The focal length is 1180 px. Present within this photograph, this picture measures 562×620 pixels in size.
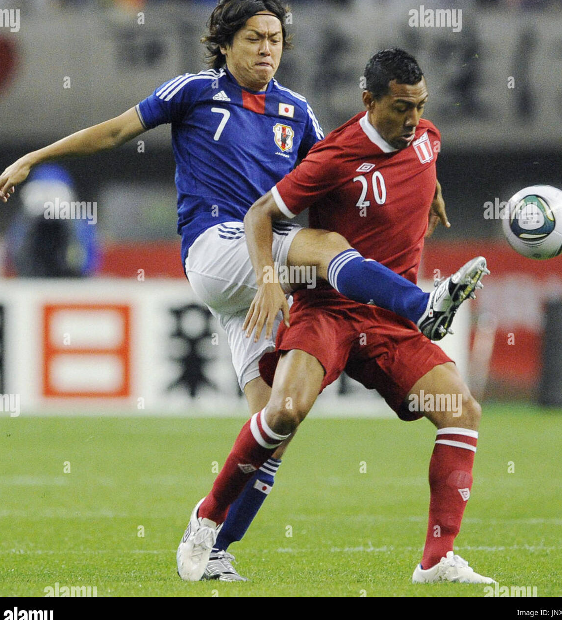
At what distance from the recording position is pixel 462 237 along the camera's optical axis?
54.2 feet

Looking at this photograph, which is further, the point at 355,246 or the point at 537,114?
the point at 537,114

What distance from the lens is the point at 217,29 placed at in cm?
494

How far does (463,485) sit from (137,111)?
1952 millimetres

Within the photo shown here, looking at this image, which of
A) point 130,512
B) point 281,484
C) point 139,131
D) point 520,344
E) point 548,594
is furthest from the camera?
point 520,344

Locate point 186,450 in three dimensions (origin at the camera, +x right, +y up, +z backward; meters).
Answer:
(-0.76, -1.13, -9.49)

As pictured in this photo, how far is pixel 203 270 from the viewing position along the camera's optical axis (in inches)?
186

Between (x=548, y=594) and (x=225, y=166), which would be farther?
(x=225, y=166)

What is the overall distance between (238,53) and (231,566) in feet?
6.86

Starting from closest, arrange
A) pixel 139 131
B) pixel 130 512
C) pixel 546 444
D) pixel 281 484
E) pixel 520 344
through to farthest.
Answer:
pixel 139 131 < pixel 130 512 < pixel 281 484 < pixel 546 444 < pixel 520 344

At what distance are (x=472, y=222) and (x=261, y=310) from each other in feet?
41.1

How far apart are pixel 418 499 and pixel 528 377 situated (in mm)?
6787

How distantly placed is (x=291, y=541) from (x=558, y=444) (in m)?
4.81

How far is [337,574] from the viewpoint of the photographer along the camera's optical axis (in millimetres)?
4505

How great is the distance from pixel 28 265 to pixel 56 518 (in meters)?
7.05

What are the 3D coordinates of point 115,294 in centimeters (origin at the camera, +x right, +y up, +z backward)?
(-158, 15, -1125)

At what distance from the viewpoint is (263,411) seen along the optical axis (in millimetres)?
4376

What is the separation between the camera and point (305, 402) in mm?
4245

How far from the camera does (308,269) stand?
4.51m

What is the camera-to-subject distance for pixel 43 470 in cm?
838

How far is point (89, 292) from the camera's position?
443 inches

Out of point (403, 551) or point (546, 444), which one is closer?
point (403, 551)

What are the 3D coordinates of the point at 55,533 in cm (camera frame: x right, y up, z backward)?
(-112, -111, -589)
